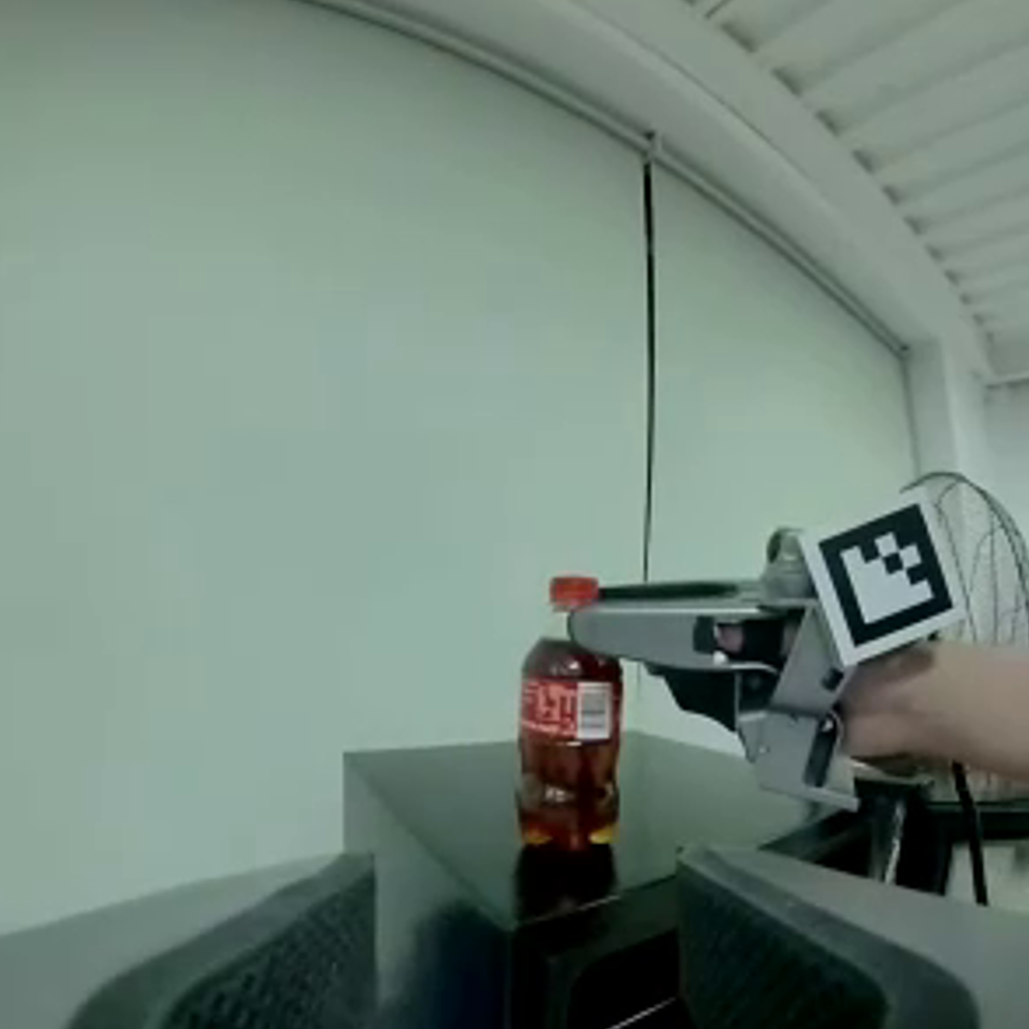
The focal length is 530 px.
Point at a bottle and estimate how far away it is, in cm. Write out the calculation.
Position in the image: (572, 687)
Edges: (523, 712), (618, 715)
Span in the image = √((618 − 523)² + (715 − 712)²) = 95 px
True span ≈ 5.2 cm
Distance = focal length × true span ÷ span in the image = 530 × 5.2 ÷ 95 = 29.0 cm
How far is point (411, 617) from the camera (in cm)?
88.4
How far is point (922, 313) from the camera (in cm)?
185.0
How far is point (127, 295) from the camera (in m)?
0.633
